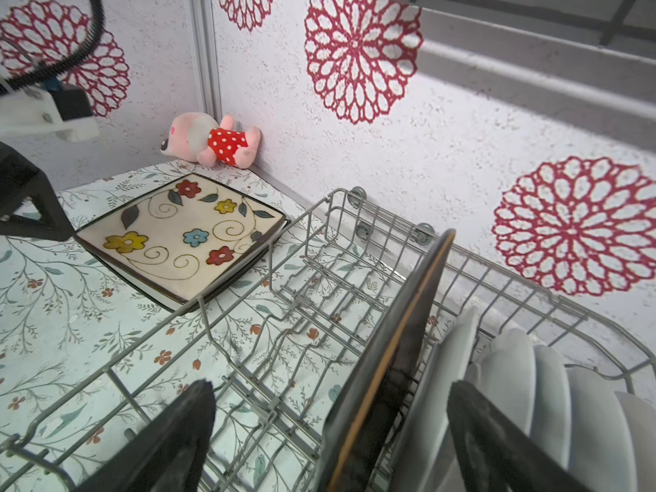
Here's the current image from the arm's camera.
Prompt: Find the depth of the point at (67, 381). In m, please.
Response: Looks like 0.295 meters.

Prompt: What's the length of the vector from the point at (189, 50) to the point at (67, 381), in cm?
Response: It comes to 61.9 centimeters.

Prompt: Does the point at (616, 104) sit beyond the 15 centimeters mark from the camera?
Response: yep

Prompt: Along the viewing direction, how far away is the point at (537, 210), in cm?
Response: Roughly 34.4 centimeters from the viewpoint.

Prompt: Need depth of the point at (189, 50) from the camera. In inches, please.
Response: Somewhere near 23.7 inches.

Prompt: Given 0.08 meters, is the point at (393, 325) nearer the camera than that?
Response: nope

